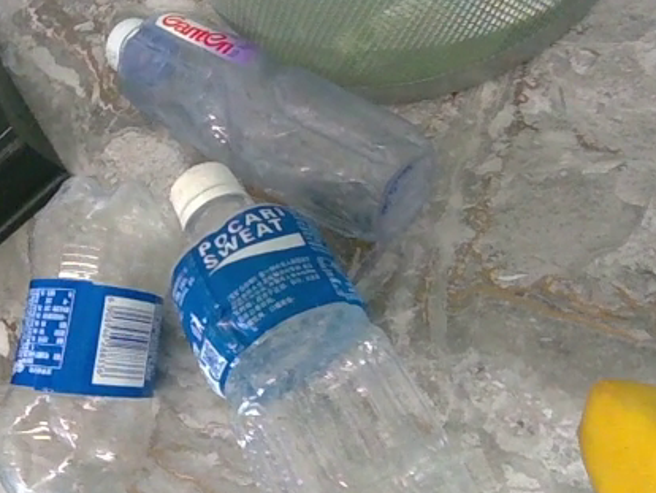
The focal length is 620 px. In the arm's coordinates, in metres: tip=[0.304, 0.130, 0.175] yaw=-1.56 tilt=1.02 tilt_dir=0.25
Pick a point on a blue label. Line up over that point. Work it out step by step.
Blue label: at (273, 289)
Where the gripper would land: (422, 479)
Error right in the picture: about -0.037 m
Error up in the picture: about 0.058 m
Picture right, in the arm's axes = (cos(yaw), sin(yaw)) = (cos(-1.56), sin(-1.56)) = (0.011, -1.000)
Picture up, in the arm's axes = (-sin(yaw), cos(yaw)) = (1.000, 0.011)
Move = error right * picture right + error up * picture up = -0.037 * (0.011, -1.000) + 0.058 * (1.000, 0.011) = (0.058, 0.038) m
Target = tip + move = (0.304, 0.130) + (0.058, 0.038) = (0.362, 0.168) m
Distance to move = sqrt(0.058^2 + 0.038^2) = 0.069 m
Already lined up (within 0.02 m)? 0.069 >= 0.02, so no
